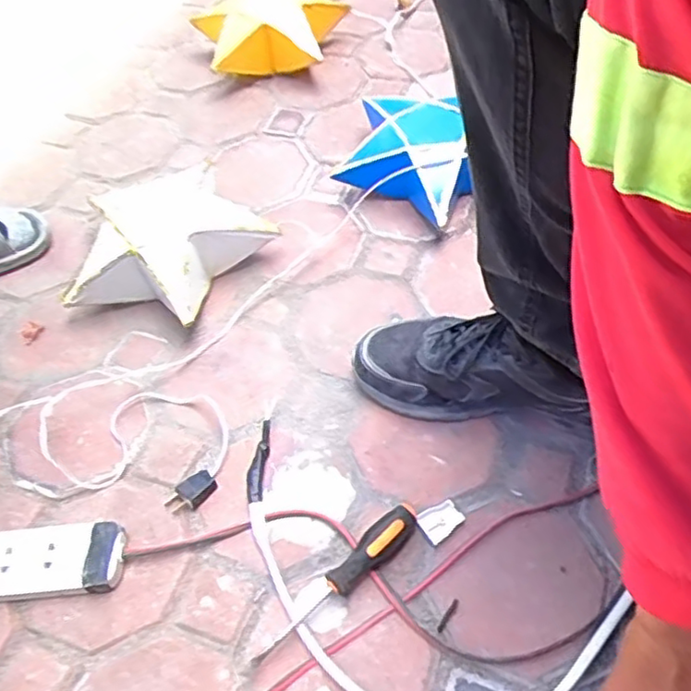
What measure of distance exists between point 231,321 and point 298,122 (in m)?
0.374

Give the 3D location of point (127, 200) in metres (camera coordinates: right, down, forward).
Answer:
(-0.262, -0.174, 0.791)

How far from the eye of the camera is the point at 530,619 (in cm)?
53.8

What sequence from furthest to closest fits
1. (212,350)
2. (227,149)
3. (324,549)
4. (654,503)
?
(227,149) → (212,350) → (324,549) → (654,503)

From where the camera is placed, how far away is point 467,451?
64.7cm

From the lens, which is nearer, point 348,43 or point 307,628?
point 307,628

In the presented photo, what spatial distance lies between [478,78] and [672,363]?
0.206 meters

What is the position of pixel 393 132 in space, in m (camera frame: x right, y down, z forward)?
(0.062, -0.271, 0.834)

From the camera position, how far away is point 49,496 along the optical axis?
64.4 cm

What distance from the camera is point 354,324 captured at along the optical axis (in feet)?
2.501

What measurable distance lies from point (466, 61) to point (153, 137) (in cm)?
73.4

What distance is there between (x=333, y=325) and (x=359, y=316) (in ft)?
0.107

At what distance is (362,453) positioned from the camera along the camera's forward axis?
2.133 ft

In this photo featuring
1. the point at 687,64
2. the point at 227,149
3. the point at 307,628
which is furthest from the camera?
the point at 227,149

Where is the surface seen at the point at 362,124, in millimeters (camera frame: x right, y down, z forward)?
(26, -335, 994)

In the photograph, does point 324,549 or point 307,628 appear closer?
point 307,628

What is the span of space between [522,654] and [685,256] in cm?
37.2

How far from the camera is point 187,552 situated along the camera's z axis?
596 mm

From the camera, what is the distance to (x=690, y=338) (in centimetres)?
29.3

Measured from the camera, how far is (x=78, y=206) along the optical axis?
35.79 inches

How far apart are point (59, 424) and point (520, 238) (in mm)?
506

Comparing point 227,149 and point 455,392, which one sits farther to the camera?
point 227,149

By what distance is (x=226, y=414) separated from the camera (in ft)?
2.284
